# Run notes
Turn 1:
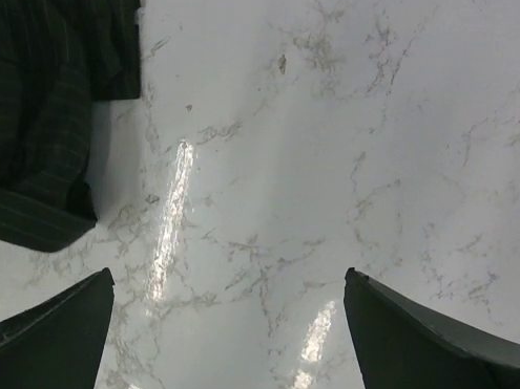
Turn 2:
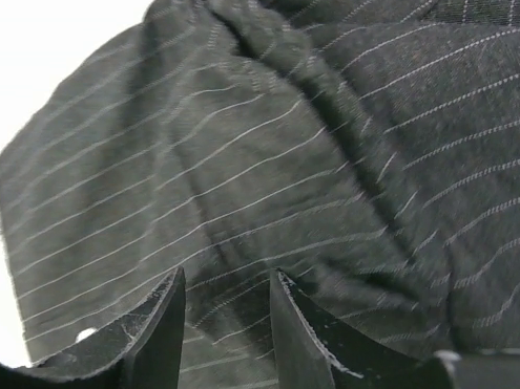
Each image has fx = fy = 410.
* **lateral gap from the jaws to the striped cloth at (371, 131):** right by 0.047 meters
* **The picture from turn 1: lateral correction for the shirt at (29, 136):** left by 0.155 meters
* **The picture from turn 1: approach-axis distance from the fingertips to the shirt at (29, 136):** 0.180 meters
